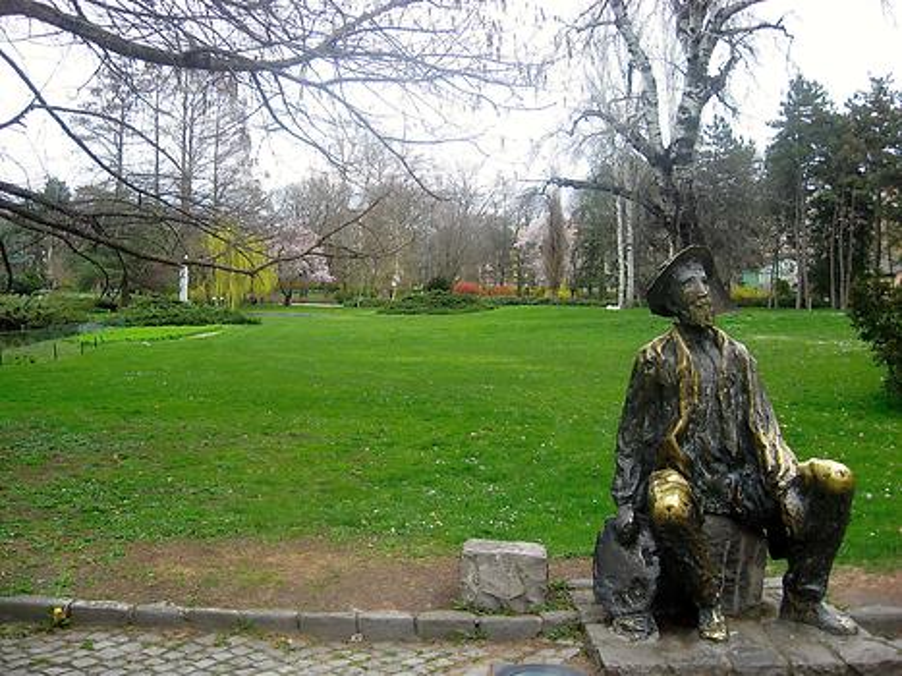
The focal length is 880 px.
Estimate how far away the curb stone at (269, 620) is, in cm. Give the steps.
Endpoints: (241, 617), (298, 621)
Real size ≈ 38.1 cm
Size in pixels = √((298 - 241)² + (621 - 617)²) = 57 px
Distance = focal length · real size / size in pixels = 880 · 38.1 / 57 = 588.2 cm
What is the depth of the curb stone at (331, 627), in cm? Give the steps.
Endpoints: (299, 626), (357, 626)
Real size ≈ 38.3 cm
Size in pixels = 357 - 299 = 58 px
Distance = focal length · real size / size in pixels = 880 · 38.3 / 58 = 581.1 cm
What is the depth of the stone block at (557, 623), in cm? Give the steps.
Endpoints: (541, 624), (578, 618)
Real size ≈ 24.5 cm
Size in pixels = √((578 - 541)² + (624 - 618)²) = 37 px
Distance = focal length · real size / size in pixels = 880 · 24.5 / 37 = 582.7 cm
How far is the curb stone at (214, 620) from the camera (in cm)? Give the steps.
Endpoints: (184, 617), (243, 620)
Real size ≈ 39.5 cm
Size in pixels = √((243 - 184)² + (620 - 617)²) = 59 px
Distance = focal length · real size / size in pixels = 880 · 39.5 / 59 = 589.2 cm
